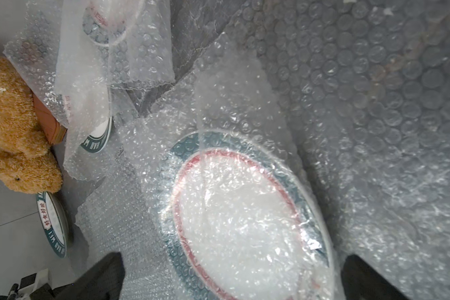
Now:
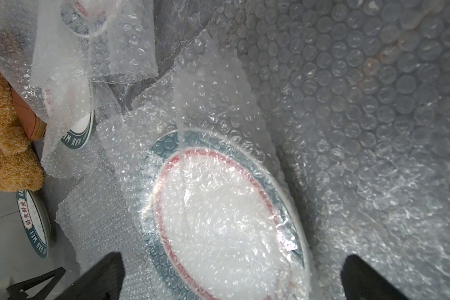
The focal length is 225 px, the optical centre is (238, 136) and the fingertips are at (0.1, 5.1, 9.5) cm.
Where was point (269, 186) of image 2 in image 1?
[291, 184]
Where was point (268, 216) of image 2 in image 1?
[291, 214]
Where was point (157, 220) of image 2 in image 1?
[176, 221]
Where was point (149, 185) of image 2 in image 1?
[169, 186]
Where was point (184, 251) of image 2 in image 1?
[203, 252]
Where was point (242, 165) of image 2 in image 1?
[264, 164]
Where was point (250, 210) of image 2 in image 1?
[272, 209]
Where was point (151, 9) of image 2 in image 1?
[169, 19]
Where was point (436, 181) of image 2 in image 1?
out of view
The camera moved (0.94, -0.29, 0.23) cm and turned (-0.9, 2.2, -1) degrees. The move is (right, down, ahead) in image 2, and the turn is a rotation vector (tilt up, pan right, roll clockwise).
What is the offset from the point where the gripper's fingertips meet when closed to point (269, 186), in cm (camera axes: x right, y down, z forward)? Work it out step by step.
Match in image 1: (291, 184)
Lens distortion: small
Without the rotation = (291, 184) rotated by (0.9, -2.2, 1) degrees = (281, 181)
Disparity in x = 281 - 269 = 12 px
Pixels from centre = 281 - 238 = 43 px
Depth = (focal length × move right - pixels from centre × move ahead) / disparity = (225 × 0.94 - 43 × 0.23) / 12 = (211.5 - 9.89) / 12 = 201.61 / 12 = 16.8 cm
Right of the camera ≈ 2.3 cm
Down from the camera ≈ 3.5 cm
From the fingertips = (right, down, depth) - fingertips = (2.3, 3.5, 16.8) - (0.1, 5.1, 9.5) = (2.2, -1.6, 7.3) cm
Between the fingers? no
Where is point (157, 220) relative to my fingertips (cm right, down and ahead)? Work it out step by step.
Match in image 1: (176, 221)
Lens distortion: small
Without the rotation = (176, 221) rotated by (0.9, -2.2, 1) degrees = (166, 217)
Disparity in x = 166 - 157 = 9 px, too small to triangulate
Depth by eye ≈ 25.8 cm
Right of the camera ≈ -9.4 cm
Down from the camera ≈ 9.1 cm
From the fingertips = (right, down, depth) - fingertips = (-9.4, 9.1, 25.8) - (0.1, 5.1, 9.5) = (-9.5, 4.0, 16.3) cm
Between the fingers? no
